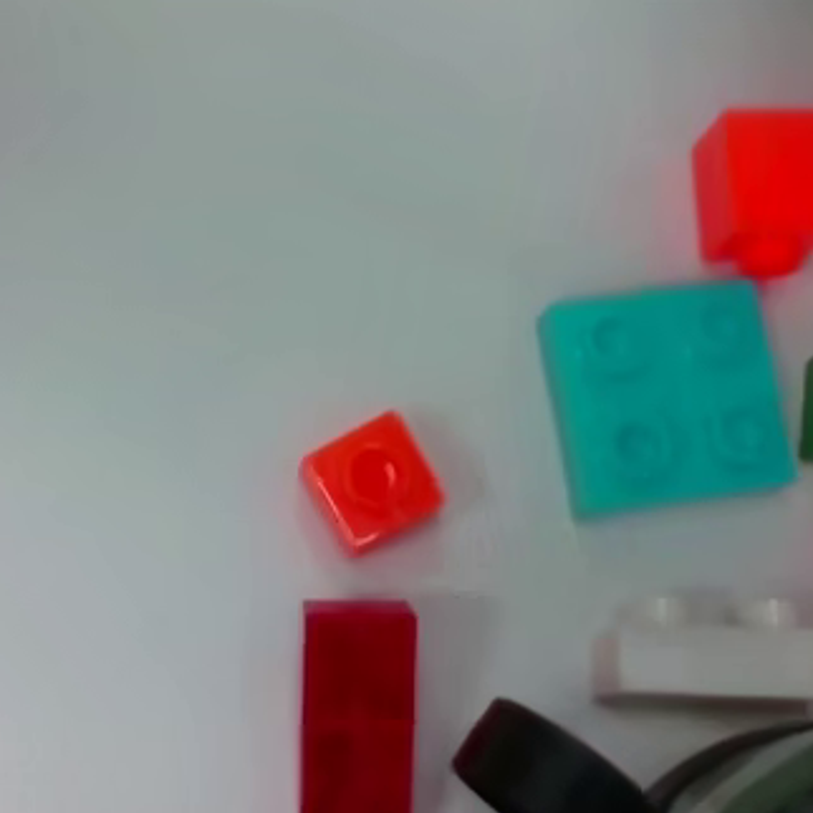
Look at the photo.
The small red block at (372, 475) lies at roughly 212 mm from the camera.
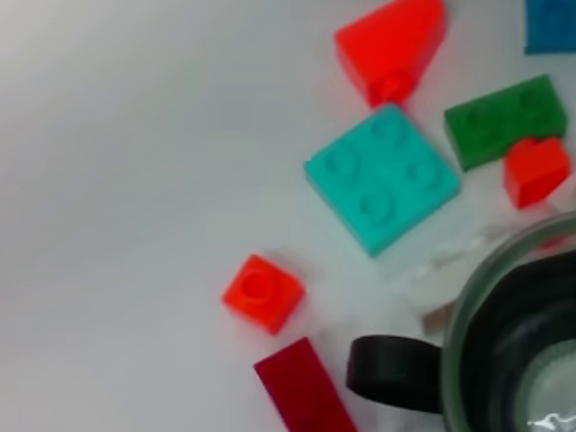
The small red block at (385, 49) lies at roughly 276 mm from the camera.
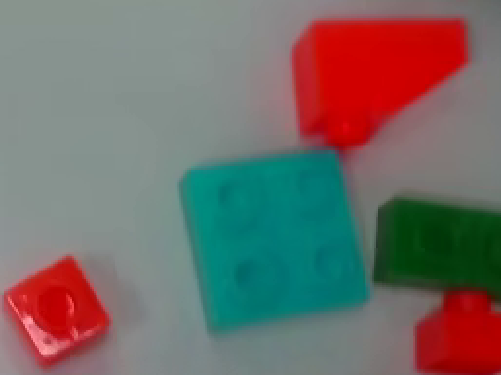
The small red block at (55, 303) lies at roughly 220 mm from the camera.
